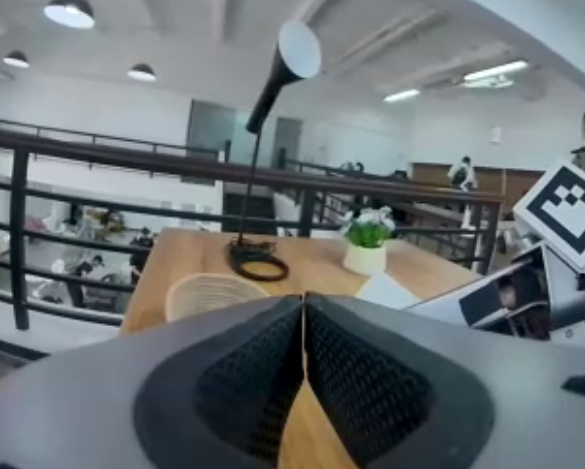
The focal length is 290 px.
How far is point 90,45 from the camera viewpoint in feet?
14.439

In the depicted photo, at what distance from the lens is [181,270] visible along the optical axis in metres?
0.725

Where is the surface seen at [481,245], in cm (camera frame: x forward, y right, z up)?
(184.9, 128.1, -12.7)

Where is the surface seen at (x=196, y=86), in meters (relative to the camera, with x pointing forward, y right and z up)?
(5.415, -2.056, 3.020)

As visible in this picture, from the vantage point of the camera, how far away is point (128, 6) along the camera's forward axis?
3.775 m

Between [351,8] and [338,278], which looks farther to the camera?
[351,8]

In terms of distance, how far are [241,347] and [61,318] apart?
5.363 ft

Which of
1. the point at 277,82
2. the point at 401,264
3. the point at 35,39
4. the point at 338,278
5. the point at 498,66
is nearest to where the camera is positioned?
the point at 277,82

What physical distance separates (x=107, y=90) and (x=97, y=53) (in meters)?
0.815

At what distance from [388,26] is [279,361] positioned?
524.0cm

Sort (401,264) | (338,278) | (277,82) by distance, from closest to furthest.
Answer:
(277,82), (338,278), (401,264)

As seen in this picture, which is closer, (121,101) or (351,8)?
(351,8)

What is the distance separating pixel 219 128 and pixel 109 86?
255.7 centimetres

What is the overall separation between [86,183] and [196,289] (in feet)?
19.939

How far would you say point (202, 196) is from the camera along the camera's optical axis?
222.50 inches

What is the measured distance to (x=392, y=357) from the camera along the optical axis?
0.075m

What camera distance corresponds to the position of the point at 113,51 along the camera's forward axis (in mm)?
4585

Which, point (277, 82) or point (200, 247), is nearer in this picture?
point (277, 82)

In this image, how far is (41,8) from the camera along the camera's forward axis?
11.331ft

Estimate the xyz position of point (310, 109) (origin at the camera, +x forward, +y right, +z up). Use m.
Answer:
(6.000, 0.412, 2.717)

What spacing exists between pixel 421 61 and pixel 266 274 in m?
5.637

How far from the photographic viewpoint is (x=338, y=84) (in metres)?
5.873

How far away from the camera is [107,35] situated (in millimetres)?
4438
